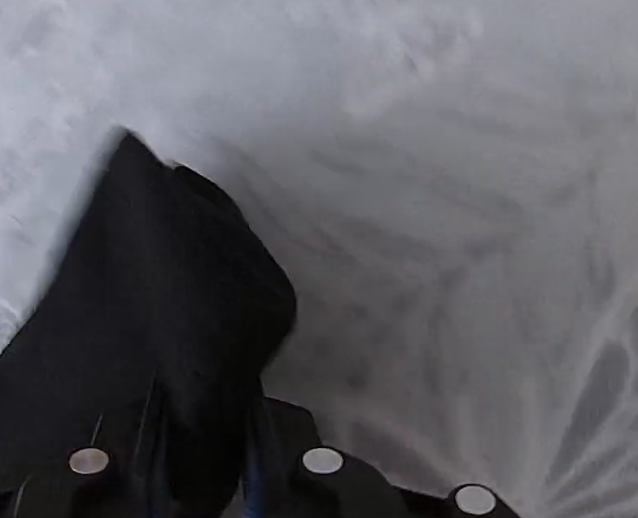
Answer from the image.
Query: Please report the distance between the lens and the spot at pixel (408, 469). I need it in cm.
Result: 12.5 centimeters
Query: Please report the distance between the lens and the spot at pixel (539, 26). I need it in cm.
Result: 15.1 centimeters
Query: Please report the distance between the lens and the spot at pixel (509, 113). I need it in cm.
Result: 14.8 centimeters
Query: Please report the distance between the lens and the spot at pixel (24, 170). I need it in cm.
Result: 25.7 centimeters
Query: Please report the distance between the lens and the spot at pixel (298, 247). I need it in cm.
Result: 16.2 centimeters
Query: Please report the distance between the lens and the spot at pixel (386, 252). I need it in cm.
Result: 15.0 centimeters
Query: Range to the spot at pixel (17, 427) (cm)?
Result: 17.6 centimeters
